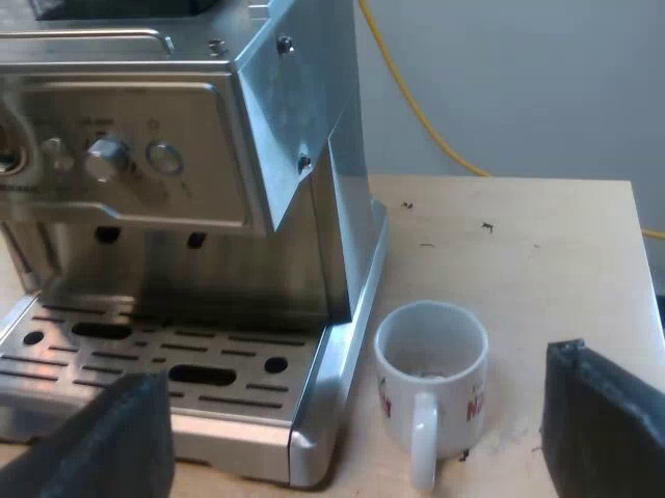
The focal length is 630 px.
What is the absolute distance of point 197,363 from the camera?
1.686 ft

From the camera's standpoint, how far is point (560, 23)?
1.148m

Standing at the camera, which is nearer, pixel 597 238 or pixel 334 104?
pixel 334 104

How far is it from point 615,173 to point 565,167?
3.81 inches

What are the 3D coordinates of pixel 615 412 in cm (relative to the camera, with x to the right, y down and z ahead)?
(3.6, 2.0, 8.5)

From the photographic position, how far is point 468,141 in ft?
4.474

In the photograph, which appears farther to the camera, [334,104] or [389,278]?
[389,278]

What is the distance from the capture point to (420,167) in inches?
56.82

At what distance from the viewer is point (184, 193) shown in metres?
0.343

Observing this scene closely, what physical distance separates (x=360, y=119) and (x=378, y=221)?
0.142 meters

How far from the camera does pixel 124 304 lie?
22.77 inches

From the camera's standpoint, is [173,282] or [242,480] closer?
[242,480]

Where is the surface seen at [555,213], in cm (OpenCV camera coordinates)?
(23.9, -5.3, 71.7)

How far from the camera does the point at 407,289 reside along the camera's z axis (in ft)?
2.109

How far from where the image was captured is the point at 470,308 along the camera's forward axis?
24.16 inches

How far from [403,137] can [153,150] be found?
1.125 m

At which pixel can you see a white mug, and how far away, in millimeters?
(430, 358), 509 millimeters

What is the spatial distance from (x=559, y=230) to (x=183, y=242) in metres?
0.403
